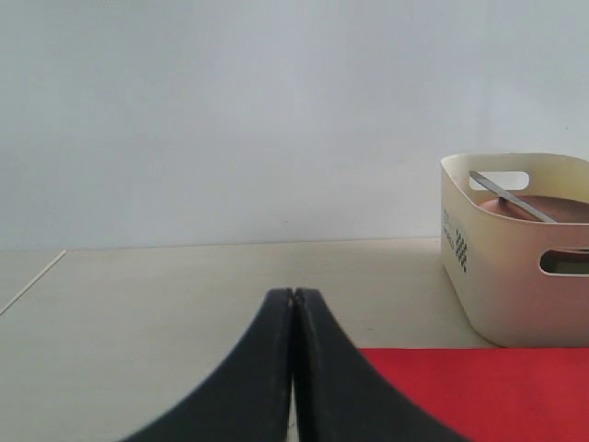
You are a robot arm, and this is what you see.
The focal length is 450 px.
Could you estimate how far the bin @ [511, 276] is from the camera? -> The depth is 42.8 cm.
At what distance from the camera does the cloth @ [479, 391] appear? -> Its depth is about 39.5 cm.
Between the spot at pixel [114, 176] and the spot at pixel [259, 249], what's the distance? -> I'd say 24.0 cm.
